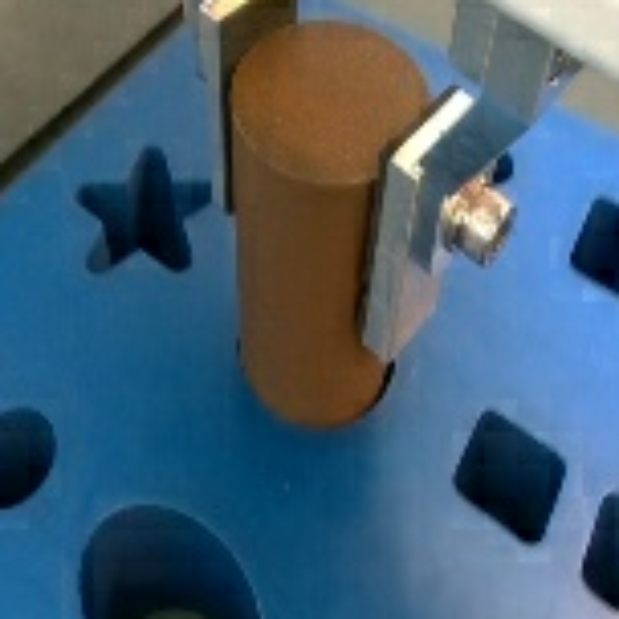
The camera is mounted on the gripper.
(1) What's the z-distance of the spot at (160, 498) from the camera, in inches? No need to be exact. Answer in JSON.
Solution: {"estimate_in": 6}
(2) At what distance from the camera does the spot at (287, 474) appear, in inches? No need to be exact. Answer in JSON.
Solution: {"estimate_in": 6}
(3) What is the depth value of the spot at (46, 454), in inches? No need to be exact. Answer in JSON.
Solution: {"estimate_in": 7}
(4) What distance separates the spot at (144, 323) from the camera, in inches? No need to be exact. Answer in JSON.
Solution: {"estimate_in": 7}
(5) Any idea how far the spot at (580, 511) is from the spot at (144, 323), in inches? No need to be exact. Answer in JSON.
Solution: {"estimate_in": 5}
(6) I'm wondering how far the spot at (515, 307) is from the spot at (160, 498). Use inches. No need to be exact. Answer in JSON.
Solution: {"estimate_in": 4}
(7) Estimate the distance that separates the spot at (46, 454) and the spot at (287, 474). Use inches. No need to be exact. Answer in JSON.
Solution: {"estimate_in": 3}
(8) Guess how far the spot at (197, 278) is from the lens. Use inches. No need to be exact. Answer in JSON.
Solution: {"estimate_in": 7}
